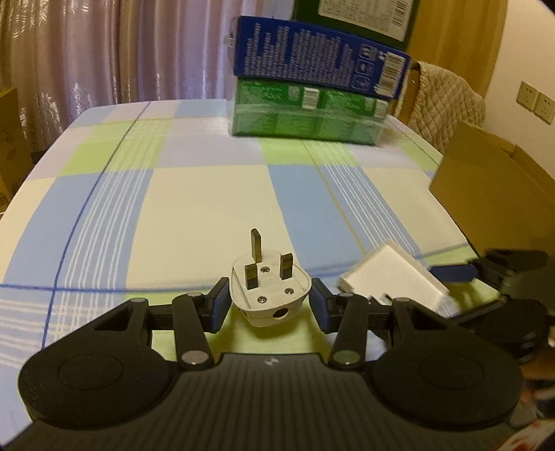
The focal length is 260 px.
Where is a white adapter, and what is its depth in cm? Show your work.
Pixel: (269, 285)
Opposite edges: (233, 262), (300, 309)
Size in the image = sqrt((300 - 233)^2 + (309 - 262)^2) = 82 px
Actual size ≈ 4.8 cm
Depth = focal length * actual size / size in the image = 260 * 4.8 / 82 = 15.2 cm
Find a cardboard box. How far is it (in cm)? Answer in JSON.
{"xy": [482, 180], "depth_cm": 25.1}
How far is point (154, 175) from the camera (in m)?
0.29
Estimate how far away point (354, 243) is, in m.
0.25
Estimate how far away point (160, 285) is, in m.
0.19
